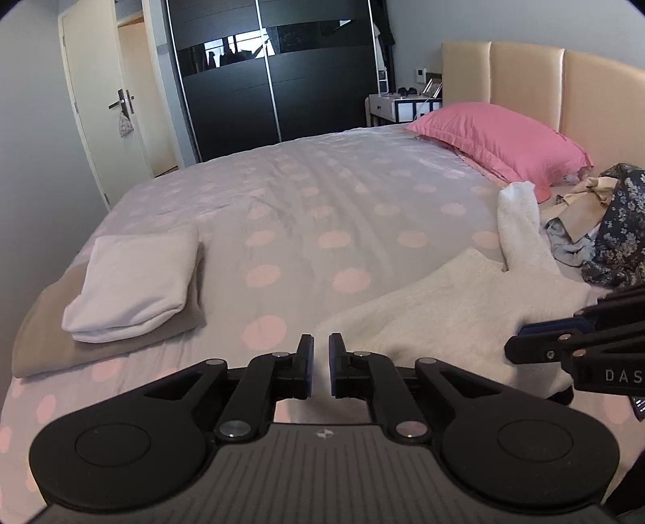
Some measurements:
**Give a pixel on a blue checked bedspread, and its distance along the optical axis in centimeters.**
I can't find the blue checked bedspread in this picture.

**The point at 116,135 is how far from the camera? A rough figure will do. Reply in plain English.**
154 cm.

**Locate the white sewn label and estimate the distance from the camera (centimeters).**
I don't see a white sewn label.

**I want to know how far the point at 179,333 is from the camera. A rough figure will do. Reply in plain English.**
I'd estimate 48 cm.

